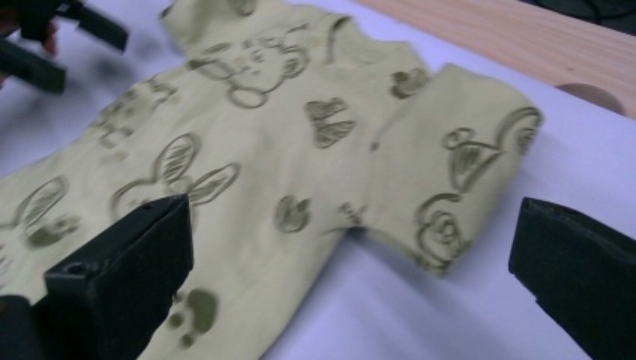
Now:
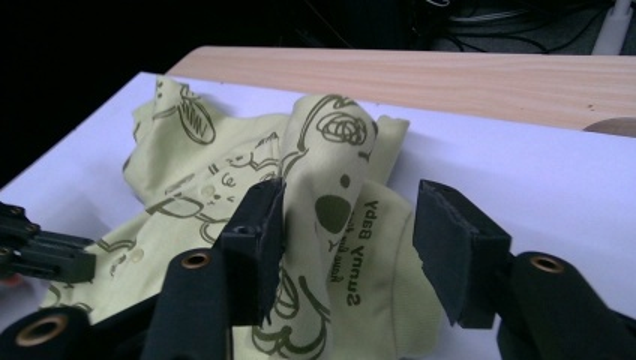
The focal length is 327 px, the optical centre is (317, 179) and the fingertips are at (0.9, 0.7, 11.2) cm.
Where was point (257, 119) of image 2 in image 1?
[295, 7]
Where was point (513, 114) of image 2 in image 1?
[507, 60]
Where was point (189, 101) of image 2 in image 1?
out of view
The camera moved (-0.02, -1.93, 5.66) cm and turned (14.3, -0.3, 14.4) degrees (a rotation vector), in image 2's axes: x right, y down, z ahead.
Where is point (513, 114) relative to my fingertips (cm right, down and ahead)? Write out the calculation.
Match in image 1: (507, 60)
Lens distortion: small
With the camera's turn undone = (507, 60) rotated by (-14.3, 0.3, -14.4) degrees = (472, 106)
Disparity in x = 472 - 513 = -41 px
Pixels from centre = 472 - 317 = 155 px
Depth = (focal length · move right - pixels from centre · move ahead) / disparity = (327 · (-0.02) - 155 · 5.66) / (-41) = (-6.54 - 877.3) / (-41) = -883.84 / (-41) = 21.6 cm
Right of the camera ≈ 13.1 cm
Down from the camera ≈ -4.3 cm
Offset = (right, down, depth) - fingertips = (13.1, -4.3, 21.6) - (0.9, 0.7, 11.2) = (12.2, -5.0, 10.4) cm
Is that point where the fingertips would close? no
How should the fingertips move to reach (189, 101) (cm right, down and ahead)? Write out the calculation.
Match in image 1: out of view, so can't triangulate
Estimated depth ≈ 28.2 cm
Right of the camera = (x - centre x) · depth / focal length = (189 - 317) · 28.2 / 327 = -11.0 cm
Down from the camera = (y - centre y) · depth / focal length = (101 - 179) · 28.2 / 327 = -6.7 cm
Offset = (right, down, depth) - fingertips = (-11.0, -6.7, 28.2) - (0.9, 0.7, 11.2) = (-11.9, -7.4, 17.0) cm
Is that point where the fingertips would close? no
